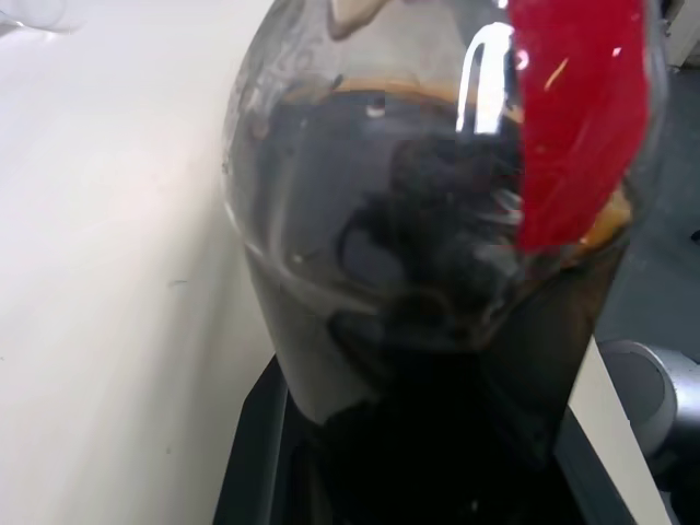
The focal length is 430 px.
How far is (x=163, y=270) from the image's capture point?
16.2 centimetres

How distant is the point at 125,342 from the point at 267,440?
10.1 centimetres

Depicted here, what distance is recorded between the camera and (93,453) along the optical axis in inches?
4.69

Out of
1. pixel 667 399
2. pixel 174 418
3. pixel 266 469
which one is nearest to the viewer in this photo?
pixel 266 469

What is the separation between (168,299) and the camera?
154mm

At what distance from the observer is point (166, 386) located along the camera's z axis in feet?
0.438

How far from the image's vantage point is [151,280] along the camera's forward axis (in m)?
0.158

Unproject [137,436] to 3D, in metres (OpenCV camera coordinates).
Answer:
(-0.062, 0.050, 0.123)

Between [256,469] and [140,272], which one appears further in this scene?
[140,272]

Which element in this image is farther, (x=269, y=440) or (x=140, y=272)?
(x=140, y=272)

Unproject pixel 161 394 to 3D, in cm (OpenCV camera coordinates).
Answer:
(-5.8, 4.0, 13.2)

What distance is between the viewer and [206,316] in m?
0.152

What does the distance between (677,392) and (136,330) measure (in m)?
0.321

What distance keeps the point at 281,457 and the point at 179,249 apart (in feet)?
0.421

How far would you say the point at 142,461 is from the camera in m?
0.119

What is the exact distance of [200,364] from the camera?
13.9 cm

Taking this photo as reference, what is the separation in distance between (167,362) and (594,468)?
122mm
